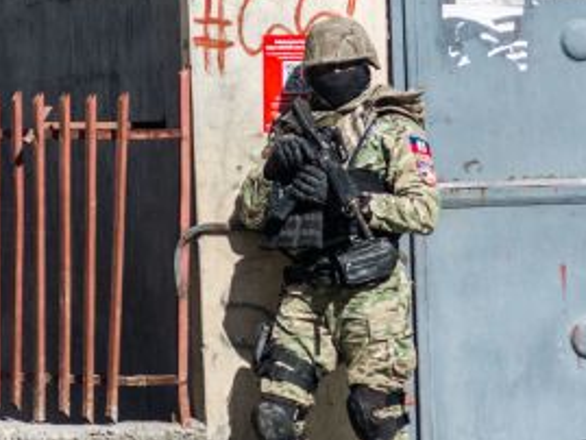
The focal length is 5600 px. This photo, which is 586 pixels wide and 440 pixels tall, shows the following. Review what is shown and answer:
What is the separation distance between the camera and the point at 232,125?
17.8 meters

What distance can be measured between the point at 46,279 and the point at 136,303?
3.09 feet

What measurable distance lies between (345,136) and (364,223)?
0.42 m

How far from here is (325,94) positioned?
17.4 metres

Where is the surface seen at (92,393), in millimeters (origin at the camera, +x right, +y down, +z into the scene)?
(-648, 560, 18110)

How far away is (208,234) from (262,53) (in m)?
0.61

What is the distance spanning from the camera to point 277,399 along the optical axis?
1725 centimetres

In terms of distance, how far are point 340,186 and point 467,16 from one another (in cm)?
138

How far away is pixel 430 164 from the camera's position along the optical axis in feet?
56.5

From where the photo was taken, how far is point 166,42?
18.2 m

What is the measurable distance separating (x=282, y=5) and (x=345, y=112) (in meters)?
0.63

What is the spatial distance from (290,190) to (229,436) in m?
1.07

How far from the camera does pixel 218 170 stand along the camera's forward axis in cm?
1780

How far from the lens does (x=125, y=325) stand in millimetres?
18954

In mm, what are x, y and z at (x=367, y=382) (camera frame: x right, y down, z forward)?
(227, 498, 17185)

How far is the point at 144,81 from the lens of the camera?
61.1 ft

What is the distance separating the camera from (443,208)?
18233 mm

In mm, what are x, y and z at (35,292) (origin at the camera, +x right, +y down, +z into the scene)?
(-878, 249, 19128)
